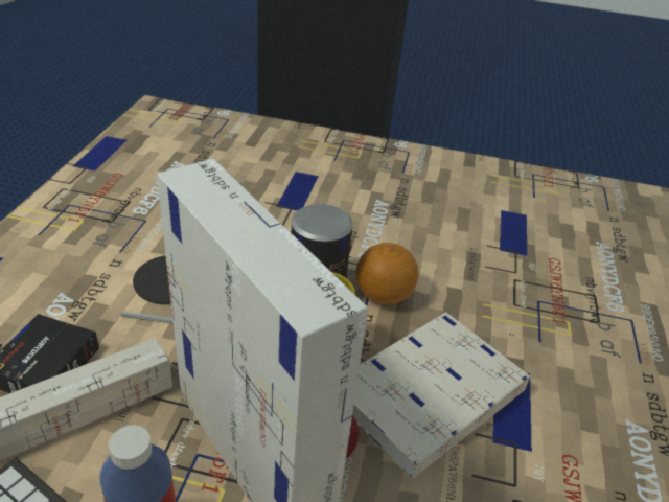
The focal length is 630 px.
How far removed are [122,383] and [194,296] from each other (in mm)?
173

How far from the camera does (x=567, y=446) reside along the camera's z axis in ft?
2.174

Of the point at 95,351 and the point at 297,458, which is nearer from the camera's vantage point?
the point at 297,458

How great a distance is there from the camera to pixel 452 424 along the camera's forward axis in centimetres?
64.4

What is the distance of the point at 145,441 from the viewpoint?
48.0 centimetres

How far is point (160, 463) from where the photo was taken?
49.7 cm

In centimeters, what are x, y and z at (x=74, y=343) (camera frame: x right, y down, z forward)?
(-28.0, 10.0, 68.3)

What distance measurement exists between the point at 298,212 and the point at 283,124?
17.82 inches

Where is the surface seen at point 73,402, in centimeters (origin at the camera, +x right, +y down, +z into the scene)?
(-25.1, 14.5, 61.0)

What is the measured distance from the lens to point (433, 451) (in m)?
0.618

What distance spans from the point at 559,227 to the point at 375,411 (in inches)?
19.41

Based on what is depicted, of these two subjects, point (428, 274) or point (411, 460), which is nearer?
point (411, 460)

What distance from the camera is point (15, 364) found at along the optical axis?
655mm

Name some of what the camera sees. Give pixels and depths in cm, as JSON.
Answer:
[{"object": "box", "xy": [44, 352], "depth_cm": 67.0}, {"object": "bottle", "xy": [136, 469], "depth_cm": 47.9}, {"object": "book", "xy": [432, 391], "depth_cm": 67.5}]

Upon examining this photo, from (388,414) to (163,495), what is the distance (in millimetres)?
241

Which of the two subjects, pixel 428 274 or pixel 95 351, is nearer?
pixel 95 351

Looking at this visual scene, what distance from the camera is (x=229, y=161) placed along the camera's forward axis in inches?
41.62

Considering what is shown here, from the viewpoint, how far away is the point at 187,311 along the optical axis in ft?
1.826
